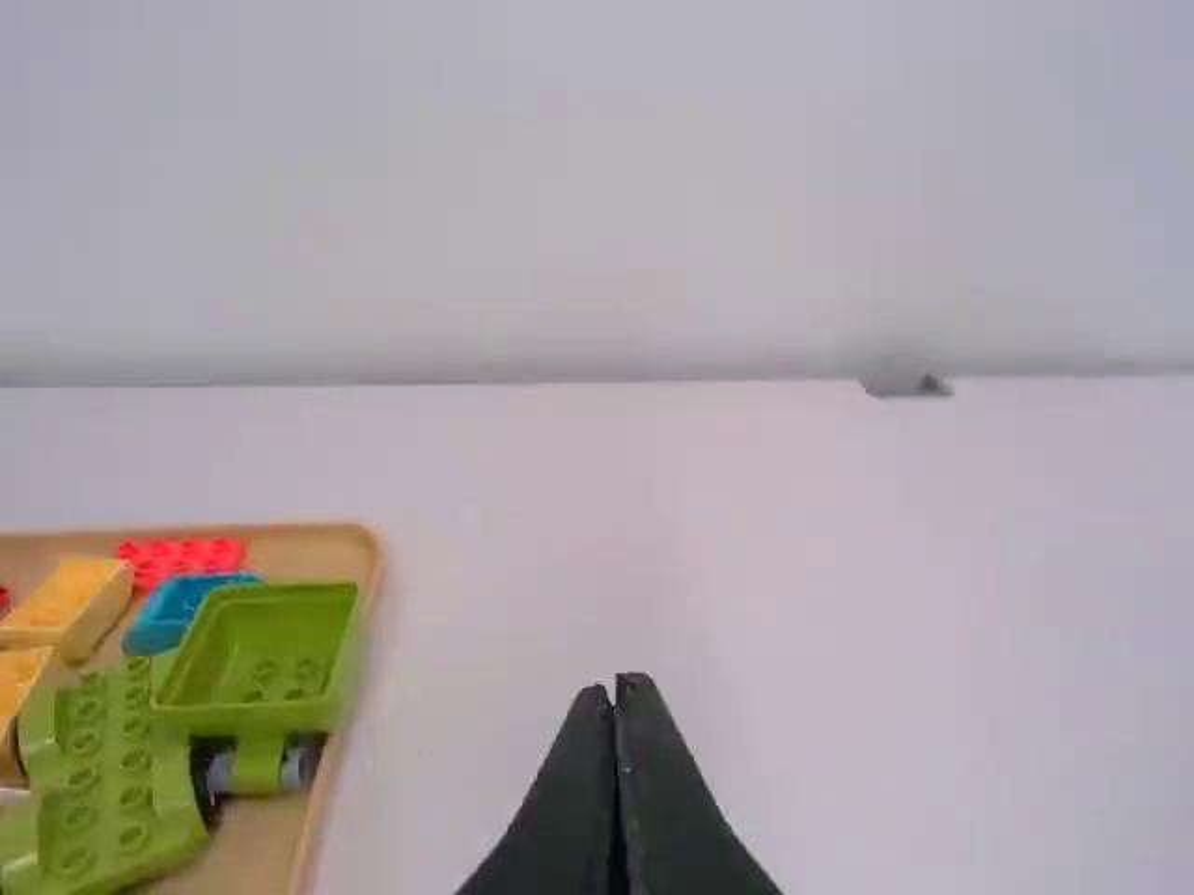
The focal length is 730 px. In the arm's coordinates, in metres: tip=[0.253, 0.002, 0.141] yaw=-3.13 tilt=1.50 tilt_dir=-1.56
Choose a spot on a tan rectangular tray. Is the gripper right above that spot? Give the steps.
Tan rectangular tray: at (263, 839)
Where the gripper would land: below the image
Error right in the image ~ -0.128 m
Error up in the image ~ 0.090 m
Image right, in the arm's axes = (cos(yaw), sin(yaw)) = (cos(-3.13), sin(-3.13)) = (-1.000, -0.012)
Image up, in the arm's axes = (-sin(yaw), cos(yaw)) = (0.012, -1.000)
Move = error right * image right + error up * image up = -0.128 * (-1.000, -0.012) + 0.090 * (0.012, -1.000) = (0.129, -0.088) m
New position = tip + move = (0.253, 0.002) + (0.129, -0.088) = (0.382, -0.086) m
Distance to move = sqrt(0.129**2 + (-0.088)**2) = 0.156 m
Lined up (within 0.02 m)? 0.156 >= 0.02, so no
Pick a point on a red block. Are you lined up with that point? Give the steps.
Red block: at (159, 560)
Where the gripper would land: below the image
Error right in the image ~ -0.235 m
Error up in the image ~ 0.229 m
Image right, in the arm's axes = (cos(yaw), sin(yaw)) = (cos(-3.13), sin(-3.13)) = (-1.000, -0.012)
Image up, in the arm's axes = (-sin(yaw), cos(yaw)) = (0.012, -1.000)
Move = error right * image right + error up * image up = -0.235 * (-1.000, -0.012) + 0.229 * (0.012, -1.000) = (0.238, -0.226) m
New position = tip + move = (0.253, 0.002) + (0.238, -0.226) = (0.491, -0.224) m
Distance to move = sqrt(0.238**2 + (-0.226)**2) = 0.328 m
Lined up (within 0.02 m)? 0.328 >= 0.02, so no
